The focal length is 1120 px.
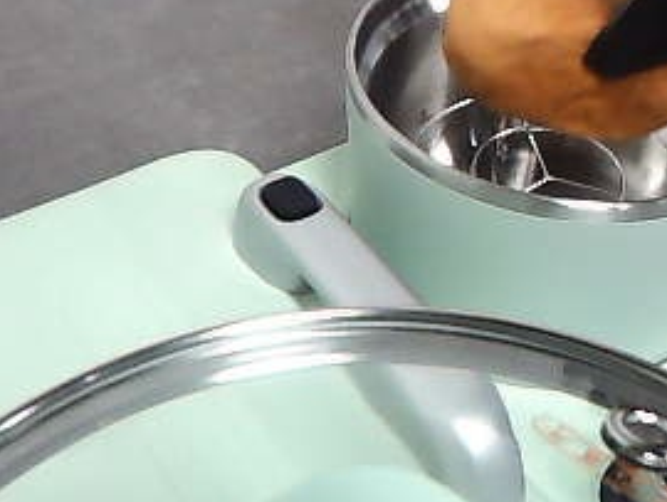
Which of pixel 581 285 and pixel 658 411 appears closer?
pixel 658 411

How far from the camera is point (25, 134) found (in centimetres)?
59.2

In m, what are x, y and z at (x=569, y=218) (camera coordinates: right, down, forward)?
(0.074, -0.010, 0.350)

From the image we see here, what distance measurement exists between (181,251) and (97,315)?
0.04m

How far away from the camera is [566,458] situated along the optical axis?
1.248 ft

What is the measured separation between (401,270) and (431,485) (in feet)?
0.95

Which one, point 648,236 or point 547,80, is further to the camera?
point 547,80

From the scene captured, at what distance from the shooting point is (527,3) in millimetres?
384

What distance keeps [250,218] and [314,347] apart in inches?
7.75

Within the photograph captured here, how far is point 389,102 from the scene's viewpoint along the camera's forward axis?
1.373 ft

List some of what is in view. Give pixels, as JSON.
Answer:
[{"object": "glass lid", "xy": [379, 362]}]

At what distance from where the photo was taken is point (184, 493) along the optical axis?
33.3 cm

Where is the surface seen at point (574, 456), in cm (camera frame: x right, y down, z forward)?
(8.3, 7.1, 38.1)

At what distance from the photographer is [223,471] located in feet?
1.11

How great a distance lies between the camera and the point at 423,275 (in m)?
0.39

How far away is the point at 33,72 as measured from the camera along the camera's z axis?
0.63 metres

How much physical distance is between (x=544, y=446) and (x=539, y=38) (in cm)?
13.9

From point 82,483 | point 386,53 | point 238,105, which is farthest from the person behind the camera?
point 238,105
